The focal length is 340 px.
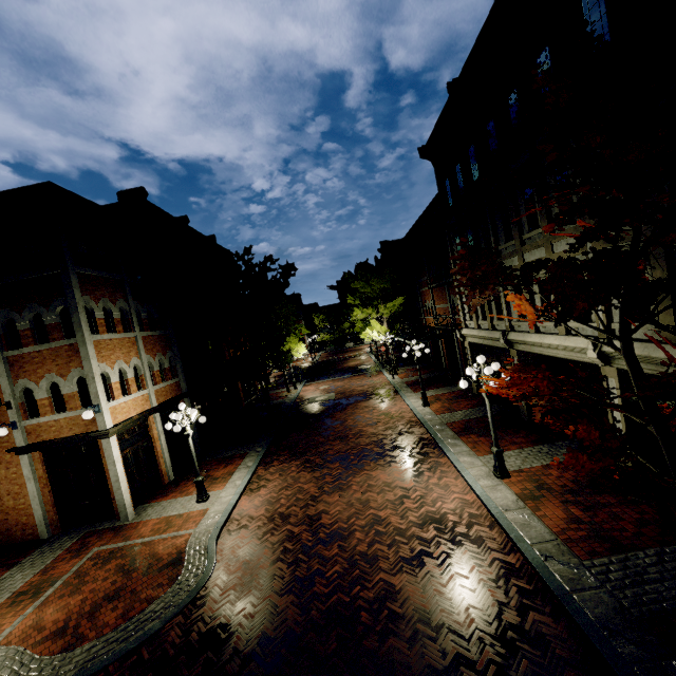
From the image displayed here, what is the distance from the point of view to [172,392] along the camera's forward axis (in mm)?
16906

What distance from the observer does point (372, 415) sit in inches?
752

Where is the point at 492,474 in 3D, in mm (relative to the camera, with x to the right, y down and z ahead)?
(4714, 4167, 10297)

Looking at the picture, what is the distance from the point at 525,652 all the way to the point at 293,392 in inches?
1009

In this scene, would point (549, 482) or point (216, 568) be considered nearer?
point (216, 568)

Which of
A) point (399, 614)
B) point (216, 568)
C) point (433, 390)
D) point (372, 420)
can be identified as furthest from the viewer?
point (433, 390)

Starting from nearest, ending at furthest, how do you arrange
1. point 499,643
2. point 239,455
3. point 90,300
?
point 499,643, point 90,300, point 239,455

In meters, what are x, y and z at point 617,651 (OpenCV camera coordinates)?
(4.08, 4.58, 4.94)

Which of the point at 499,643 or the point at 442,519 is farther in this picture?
the point at 442,519

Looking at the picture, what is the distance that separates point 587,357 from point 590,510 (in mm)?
3935

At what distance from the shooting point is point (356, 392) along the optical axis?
84.3 ft

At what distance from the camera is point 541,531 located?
24.9ft

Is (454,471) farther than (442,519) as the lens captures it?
Yes

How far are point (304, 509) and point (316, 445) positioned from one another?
5508 mm

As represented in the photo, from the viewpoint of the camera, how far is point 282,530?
9844 millimetres

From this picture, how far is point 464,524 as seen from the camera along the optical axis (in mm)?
8555

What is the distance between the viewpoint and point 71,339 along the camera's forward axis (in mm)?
11742

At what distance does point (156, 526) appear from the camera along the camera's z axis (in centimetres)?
1130

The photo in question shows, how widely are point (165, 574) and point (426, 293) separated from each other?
84.4ft

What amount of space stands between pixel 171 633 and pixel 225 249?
2881 cm

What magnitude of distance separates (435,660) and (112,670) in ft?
19.9

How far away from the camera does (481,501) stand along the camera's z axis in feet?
30.4

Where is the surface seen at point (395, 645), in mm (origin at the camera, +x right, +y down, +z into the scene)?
(993, 5309, 5828)
